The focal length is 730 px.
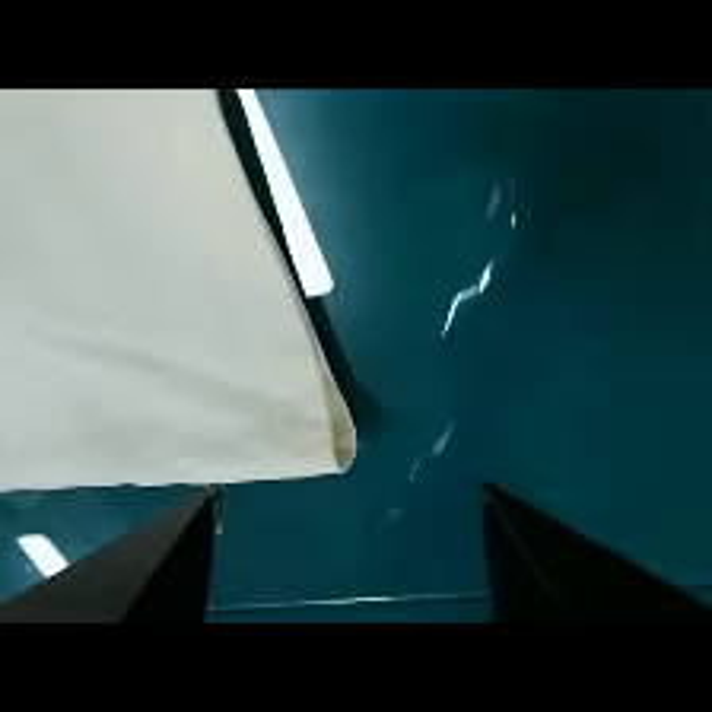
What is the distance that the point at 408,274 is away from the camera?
0.249 metres

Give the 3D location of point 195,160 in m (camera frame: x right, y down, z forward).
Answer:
(-0.038, -0.078, 0.241)

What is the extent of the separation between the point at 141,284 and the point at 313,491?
11.2cm

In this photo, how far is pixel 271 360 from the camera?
27.9 centimetres

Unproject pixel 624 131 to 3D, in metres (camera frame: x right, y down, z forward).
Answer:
(0.091, -0.076, 0.212)

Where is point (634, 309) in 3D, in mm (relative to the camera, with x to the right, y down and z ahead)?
(107, -28, 241)

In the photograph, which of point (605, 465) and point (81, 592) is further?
point (605, 465)

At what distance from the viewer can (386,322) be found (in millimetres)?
261

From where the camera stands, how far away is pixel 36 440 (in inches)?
12.87

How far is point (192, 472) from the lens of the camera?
1.041ft

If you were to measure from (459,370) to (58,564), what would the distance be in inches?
9.23

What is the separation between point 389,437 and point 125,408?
11.1cm

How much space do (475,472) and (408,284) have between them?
0.085 metres

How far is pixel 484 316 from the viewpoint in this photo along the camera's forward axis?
25.2 centimetres

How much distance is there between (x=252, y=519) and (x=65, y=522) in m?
0.098

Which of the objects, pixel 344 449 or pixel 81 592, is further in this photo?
pixel 344 449

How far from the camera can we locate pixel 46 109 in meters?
0.241

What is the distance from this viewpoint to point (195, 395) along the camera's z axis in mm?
296

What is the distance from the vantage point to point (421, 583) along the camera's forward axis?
0.329 metres

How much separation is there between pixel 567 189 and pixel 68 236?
17.2 centimetres

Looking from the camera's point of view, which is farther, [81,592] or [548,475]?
[548,475]
